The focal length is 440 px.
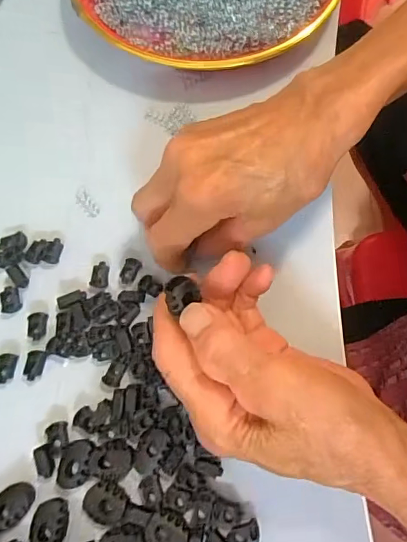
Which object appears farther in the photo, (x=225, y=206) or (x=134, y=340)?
(x=134, y=340)

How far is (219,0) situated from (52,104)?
0.15m

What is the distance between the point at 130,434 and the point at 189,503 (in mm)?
46

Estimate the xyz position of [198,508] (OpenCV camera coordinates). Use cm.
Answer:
(0.3, 11.6, 26.2)

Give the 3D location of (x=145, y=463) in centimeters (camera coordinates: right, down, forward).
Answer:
(-2.5, 9.4, 26.9)

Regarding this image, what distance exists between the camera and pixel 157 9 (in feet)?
1.07

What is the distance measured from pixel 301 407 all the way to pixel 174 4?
30.2 centimetres

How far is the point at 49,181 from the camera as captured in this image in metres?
0.33

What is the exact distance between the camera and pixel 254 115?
22.4 centimetres

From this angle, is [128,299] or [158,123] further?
[158,123]

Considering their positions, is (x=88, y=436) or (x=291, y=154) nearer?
(x=291, y=154)

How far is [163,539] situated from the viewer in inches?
10.18

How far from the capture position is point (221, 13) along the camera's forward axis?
314mm

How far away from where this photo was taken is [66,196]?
1.065 feet

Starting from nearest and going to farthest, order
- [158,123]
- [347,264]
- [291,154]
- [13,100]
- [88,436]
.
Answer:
[291,154] < [88,436] < [158,123] < [13,100] < [347,264]

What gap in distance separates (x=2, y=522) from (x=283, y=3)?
1.196 feet

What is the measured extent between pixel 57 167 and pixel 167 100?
3.59 inches

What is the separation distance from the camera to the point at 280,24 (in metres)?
0.31

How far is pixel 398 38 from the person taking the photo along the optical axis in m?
0.22

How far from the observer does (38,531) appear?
26.6cm

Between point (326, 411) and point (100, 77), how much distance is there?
0.940ft

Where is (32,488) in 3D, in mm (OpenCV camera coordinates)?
(-81, 104, 282)

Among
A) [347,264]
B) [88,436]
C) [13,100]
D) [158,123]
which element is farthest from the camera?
[347,264]
